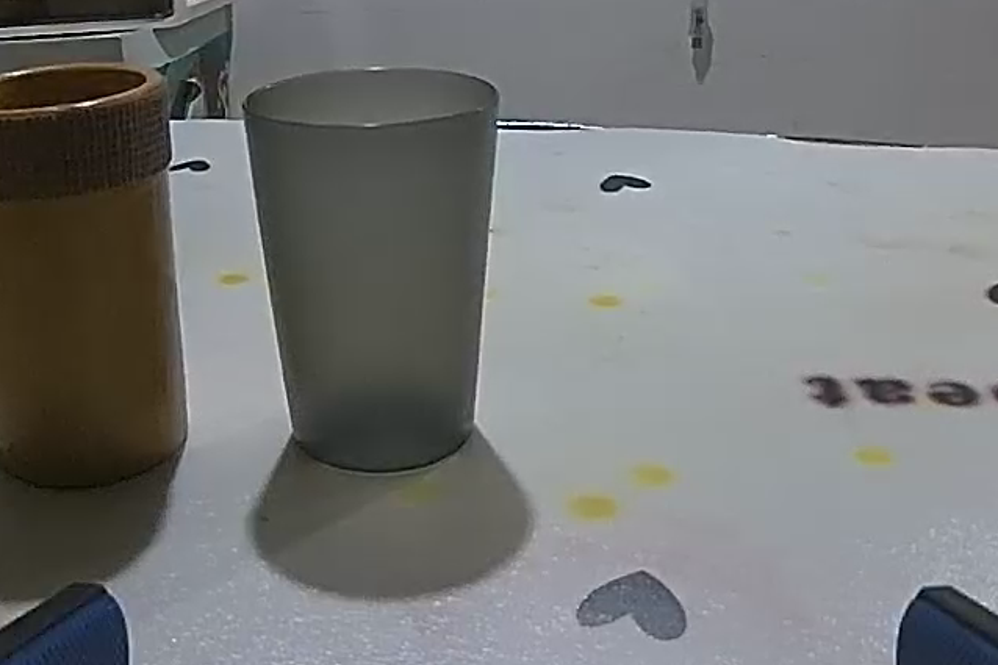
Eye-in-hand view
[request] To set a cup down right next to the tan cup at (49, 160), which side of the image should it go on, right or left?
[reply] Left.
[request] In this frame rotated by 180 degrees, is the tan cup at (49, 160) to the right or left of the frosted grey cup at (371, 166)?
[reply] Right.
